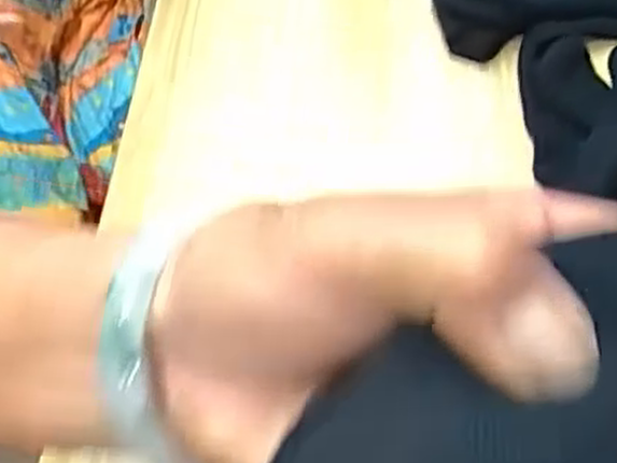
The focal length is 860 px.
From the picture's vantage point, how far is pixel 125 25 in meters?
1.027

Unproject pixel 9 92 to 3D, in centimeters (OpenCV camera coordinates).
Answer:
(-32.4, -15.4, 97.9)

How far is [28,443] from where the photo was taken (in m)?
0.262

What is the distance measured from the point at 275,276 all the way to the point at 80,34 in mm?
915

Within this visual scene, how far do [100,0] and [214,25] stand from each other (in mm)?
128

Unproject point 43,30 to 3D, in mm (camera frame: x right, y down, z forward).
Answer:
(-286, -219, 965)

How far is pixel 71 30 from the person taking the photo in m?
1.012

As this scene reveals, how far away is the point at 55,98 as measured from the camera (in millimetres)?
989

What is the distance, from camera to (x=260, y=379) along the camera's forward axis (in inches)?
7.26

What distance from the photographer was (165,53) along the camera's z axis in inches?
41.73

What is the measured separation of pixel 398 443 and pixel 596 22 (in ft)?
2.205

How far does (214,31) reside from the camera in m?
1.023

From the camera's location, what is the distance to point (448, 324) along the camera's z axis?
152 mm

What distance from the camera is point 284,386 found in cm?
18.2

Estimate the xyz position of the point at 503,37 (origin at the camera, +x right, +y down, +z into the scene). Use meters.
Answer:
(0.174, -0.174, 0.751)

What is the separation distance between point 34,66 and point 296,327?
2.910 ft

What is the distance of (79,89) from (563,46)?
0.545 meters
